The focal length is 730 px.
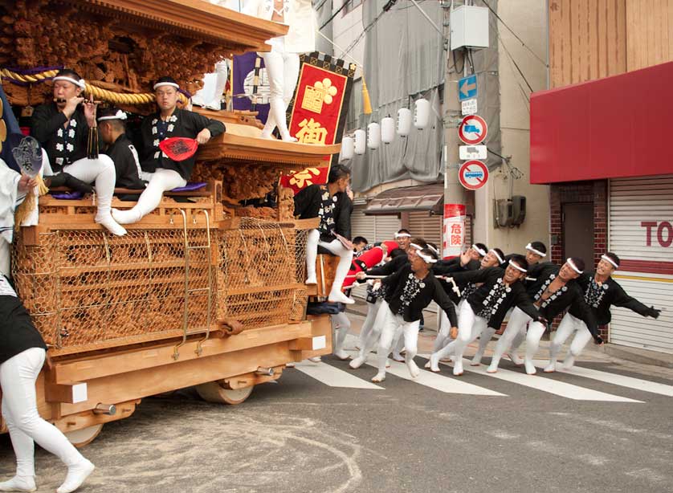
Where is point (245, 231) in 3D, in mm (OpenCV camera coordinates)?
(-911, -148, 7246)

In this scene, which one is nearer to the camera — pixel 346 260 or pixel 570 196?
pixel 346 260

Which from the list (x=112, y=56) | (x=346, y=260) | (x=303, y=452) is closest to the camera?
(x=303, y=452)

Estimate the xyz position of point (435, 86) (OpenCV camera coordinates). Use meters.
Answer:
(2.27, -3.66, 16.58)

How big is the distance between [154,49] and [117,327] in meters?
2.85

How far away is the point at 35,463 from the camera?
551 cm

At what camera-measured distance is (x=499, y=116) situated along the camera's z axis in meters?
14.7

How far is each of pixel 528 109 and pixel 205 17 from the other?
9776 millimetres

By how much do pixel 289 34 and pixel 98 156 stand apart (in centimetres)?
548

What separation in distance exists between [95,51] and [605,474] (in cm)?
557

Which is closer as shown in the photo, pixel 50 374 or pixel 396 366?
pixel 50 374

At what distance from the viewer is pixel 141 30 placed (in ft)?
22.9

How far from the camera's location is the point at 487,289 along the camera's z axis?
9.73 m

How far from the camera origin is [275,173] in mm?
8102

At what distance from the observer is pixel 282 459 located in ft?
18.4

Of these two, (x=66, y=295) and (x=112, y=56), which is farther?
(x=112, y=56)

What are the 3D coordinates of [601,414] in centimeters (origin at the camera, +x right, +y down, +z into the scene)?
(260, 165, 711)

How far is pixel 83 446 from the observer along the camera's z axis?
19.5 feet

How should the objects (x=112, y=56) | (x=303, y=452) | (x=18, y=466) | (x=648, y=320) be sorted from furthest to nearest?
(x=648, y=320)
(x=112, y=56)
(x=303, y=452)
(x=18, y=466)

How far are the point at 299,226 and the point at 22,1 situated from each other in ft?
12.0

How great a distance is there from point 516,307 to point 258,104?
5.31 meters

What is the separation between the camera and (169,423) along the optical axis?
22.1 feet

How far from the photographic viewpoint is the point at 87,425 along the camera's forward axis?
19.1 feet
